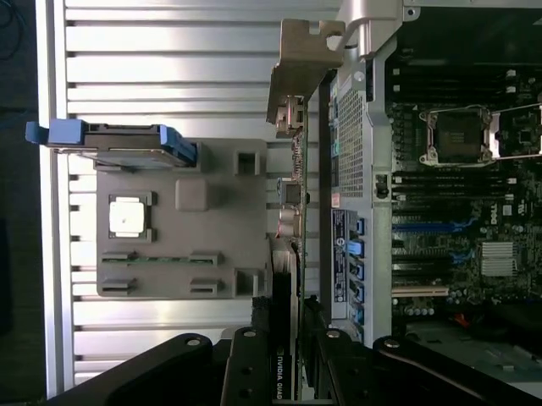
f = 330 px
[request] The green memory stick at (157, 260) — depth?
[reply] 41.9 centimeters
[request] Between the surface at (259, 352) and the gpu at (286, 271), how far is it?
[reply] 5.3 centimeters
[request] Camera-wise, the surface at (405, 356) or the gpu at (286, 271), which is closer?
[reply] the surface at (405, 356)
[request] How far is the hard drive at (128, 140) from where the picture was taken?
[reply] 28.0 centimeters
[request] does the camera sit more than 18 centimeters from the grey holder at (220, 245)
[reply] yes
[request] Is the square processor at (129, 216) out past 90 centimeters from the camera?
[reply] no
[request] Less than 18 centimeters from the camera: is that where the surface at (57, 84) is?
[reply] no
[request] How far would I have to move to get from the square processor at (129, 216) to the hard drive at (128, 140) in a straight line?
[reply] 16.0 centimeters
